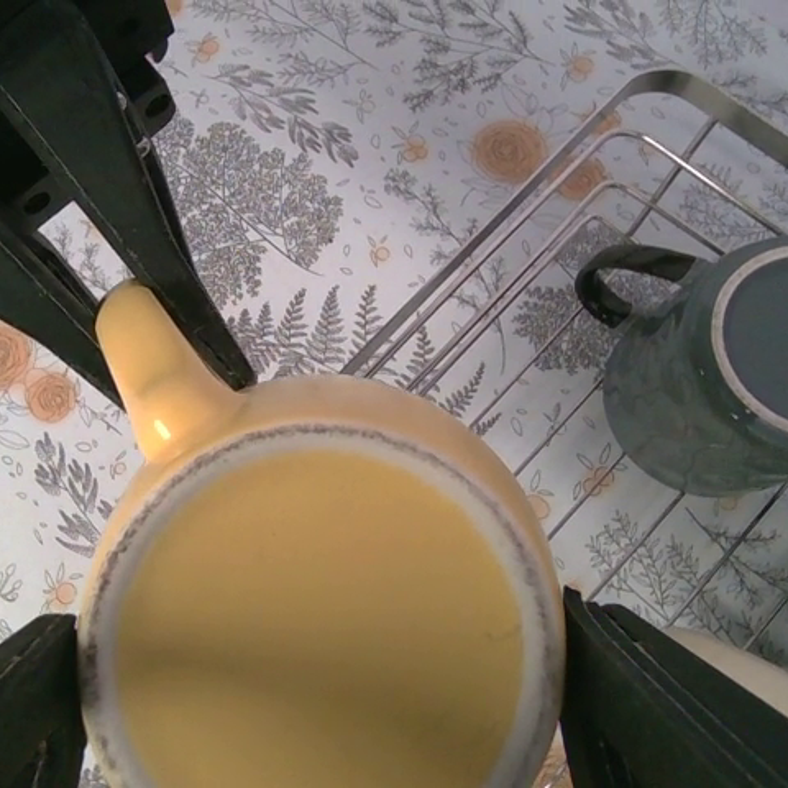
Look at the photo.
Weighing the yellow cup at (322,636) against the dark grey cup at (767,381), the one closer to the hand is the yellow cup.
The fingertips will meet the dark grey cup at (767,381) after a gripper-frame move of 14.7 cm to the right, 2.5 cm down and 15.1 cm forward.
